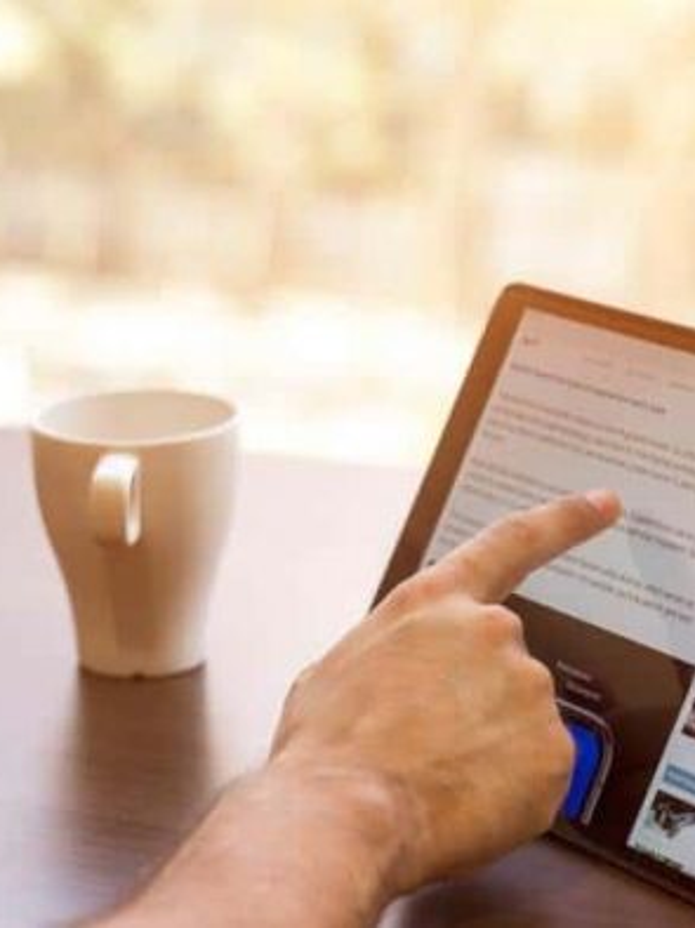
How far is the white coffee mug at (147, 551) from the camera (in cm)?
102.6
